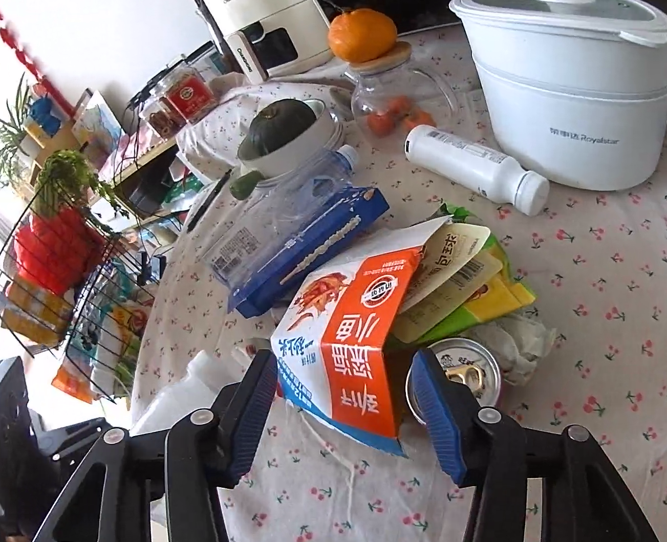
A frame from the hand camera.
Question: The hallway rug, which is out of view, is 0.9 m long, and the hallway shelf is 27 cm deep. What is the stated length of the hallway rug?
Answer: 0.9 m

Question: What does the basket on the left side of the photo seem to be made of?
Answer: It seems to be made of dark metal wire.

Question: Please verify whether the lens is less than 10 cm from the large orange near (x=362, y=34). (yes/no)
Answer: no

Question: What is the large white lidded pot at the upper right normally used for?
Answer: It is normally used for cooking food.

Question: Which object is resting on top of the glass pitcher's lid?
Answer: An orange pumpkin-like fruit or vegetable.

